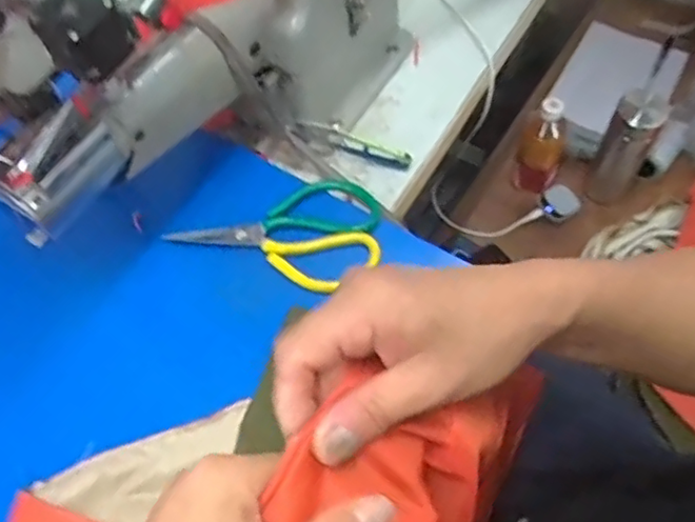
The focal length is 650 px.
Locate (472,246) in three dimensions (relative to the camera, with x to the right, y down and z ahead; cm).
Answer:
(20.5, -2.3, 107.1)

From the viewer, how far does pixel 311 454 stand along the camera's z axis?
29.6 cm

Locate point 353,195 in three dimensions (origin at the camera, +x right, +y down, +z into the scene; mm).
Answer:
(5, -62, 616)

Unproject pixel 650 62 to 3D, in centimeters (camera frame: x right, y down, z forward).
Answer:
(59.2, -38.8, 127.6)

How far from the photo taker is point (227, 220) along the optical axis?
66.5 centimetres

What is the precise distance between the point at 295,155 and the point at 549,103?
483 mm

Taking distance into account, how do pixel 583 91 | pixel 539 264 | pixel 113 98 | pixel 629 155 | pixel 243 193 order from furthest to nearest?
pixel 583 91 > pixel 629 155 > pixel 243 193 > pixel 113 98 > pixel 539 264

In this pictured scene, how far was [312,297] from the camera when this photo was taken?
0.57m

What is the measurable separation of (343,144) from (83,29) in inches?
11.72

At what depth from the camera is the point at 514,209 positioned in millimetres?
1120

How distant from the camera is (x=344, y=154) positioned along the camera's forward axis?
650mm

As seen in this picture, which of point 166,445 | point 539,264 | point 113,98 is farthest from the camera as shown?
point 166,445

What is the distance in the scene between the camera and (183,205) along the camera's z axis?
2.232 ft

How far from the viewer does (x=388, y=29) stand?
0.70 m

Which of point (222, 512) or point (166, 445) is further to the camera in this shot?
point (166, 445)

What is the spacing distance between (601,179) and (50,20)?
0.93m

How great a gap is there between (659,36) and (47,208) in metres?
1.28

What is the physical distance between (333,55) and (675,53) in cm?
86.5

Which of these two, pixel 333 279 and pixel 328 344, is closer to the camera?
pixel 328 344

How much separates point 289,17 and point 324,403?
36.6cm

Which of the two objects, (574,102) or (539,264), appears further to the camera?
(574,102)

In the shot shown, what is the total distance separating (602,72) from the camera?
1.31 metres

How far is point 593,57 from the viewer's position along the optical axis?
1.29 meters
